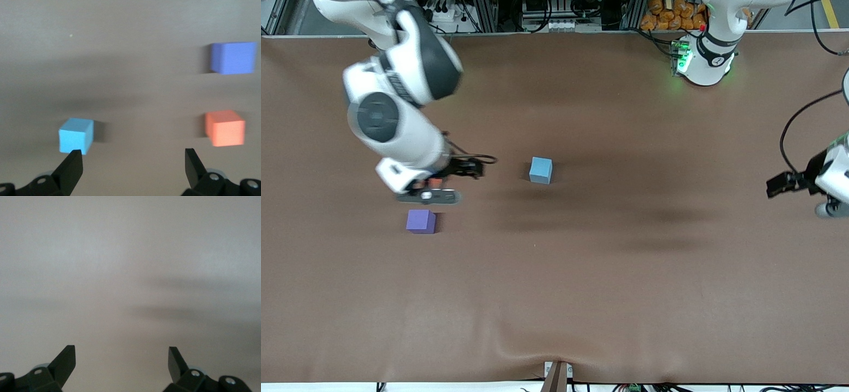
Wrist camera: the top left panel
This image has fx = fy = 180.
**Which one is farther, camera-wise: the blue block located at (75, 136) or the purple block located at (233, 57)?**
the blue block

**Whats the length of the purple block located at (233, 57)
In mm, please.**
90 mm

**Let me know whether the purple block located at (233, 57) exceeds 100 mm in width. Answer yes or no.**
no

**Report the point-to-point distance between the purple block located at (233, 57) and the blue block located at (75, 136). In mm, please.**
366 mm

